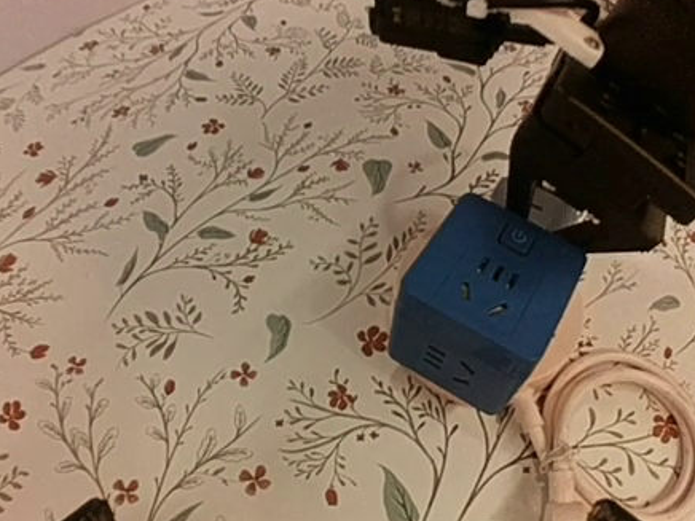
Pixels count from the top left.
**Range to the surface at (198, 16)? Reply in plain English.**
I'd say 47.5 centimetres.

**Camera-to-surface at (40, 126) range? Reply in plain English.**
37.7 centimetres, roughly.

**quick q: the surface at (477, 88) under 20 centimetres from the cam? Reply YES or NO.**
NO.

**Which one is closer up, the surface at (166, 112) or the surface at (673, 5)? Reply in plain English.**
The surface at (673, 5) is in front.

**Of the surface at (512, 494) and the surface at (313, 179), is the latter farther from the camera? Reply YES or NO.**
YES.

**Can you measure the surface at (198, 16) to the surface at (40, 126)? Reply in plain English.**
19.0 centimetres or so.

